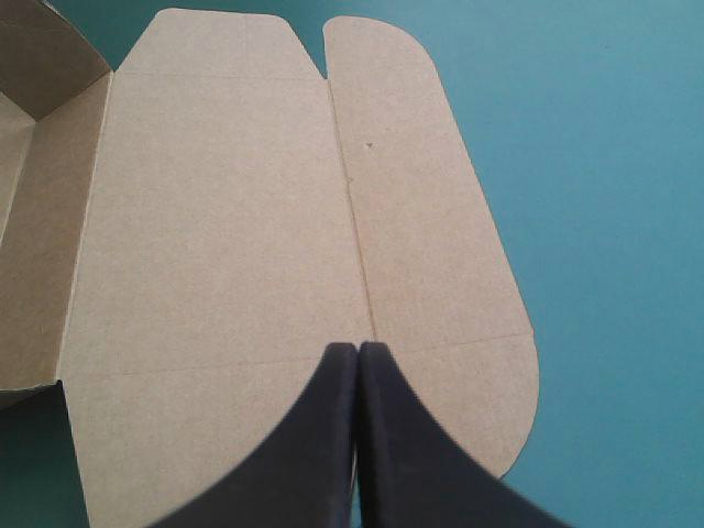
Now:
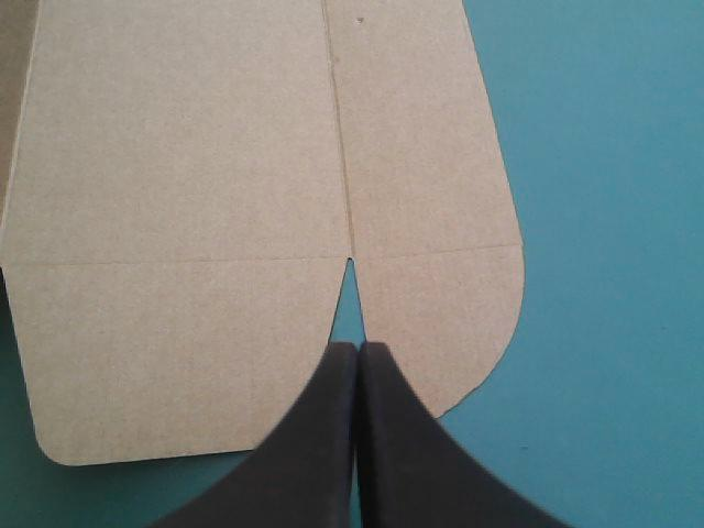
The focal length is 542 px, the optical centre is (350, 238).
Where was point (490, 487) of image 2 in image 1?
on the gripper
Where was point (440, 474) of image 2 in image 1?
on the gripper
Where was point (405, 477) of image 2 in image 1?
on the gripper
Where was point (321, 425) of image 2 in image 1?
on the gripper
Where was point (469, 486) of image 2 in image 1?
on the gripper
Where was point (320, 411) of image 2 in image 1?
on the gripper
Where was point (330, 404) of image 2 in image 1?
on the gripper
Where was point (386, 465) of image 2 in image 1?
on the gripper
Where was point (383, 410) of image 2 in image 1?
on the gripper
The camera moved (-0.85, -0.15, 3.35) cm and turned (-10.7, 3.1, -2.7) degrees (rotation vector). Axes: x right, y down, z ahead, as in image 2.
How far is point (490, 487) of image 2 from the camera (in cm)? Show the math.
In image 1: it moves with the camera, so can't triangulate
Depth ≈ 6.9 cm
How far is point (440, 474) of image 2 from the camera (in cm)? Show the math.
In image 1: it moves with the camera, so can't triangulate
Depth ≈ 7.1 cm
